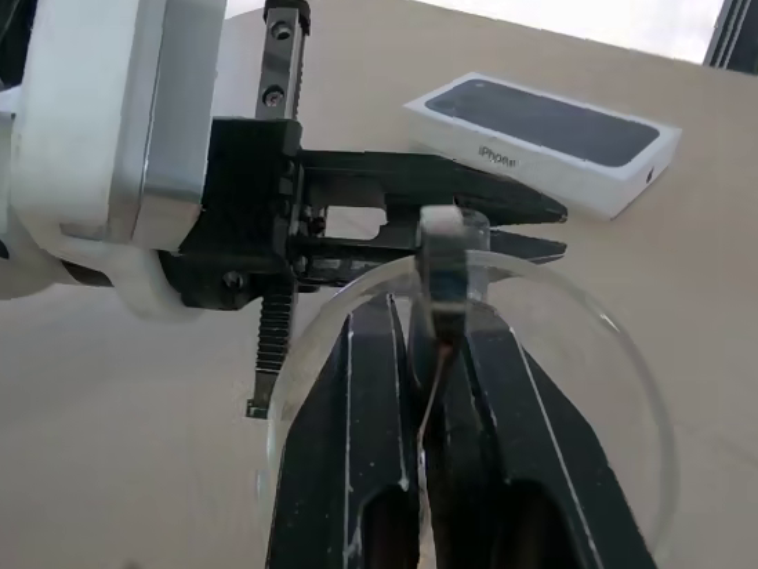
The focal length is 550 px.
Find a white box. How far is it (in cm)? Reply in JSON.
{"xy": [583, 153], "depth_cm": 35.3}
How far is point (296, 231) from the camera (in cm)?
16.0
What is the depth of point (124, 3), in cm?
9.3
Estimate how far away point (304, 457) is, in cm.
6.2
